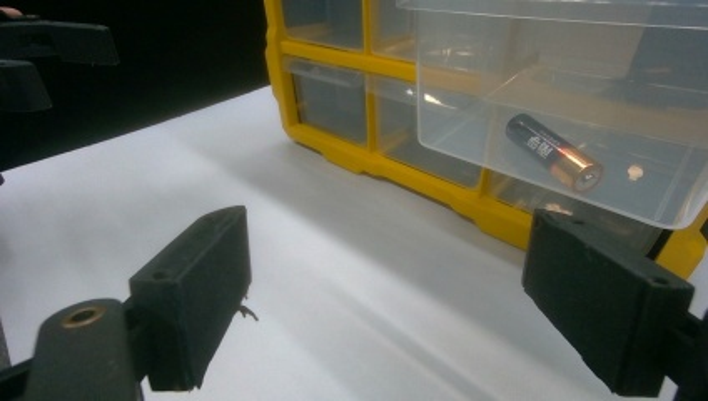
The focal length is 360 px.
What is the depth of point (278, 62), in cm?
38.8
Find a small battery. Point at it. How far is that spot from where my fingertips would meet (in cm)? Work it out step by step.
Where the fingertips would meet: pixel (382, 221), depth ≈ 11.2 cm
Small battery: pixel (571, 166), depth ≈ 13.5 cm
Ahead = object depth - fingertip depth = 13.5 - 11.2 = 2.3 cm
Right of the fingertips ≈ 7.3 cm
Down from the fingertips ≈ -1.9 cm
Total distance = √(ahead² + right² + down²) = √(2.3² + 7.3² + (-1.9)²) = 7.9 cm
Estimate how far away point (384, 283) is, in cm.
26.0
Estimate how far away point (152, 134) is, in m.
0.491
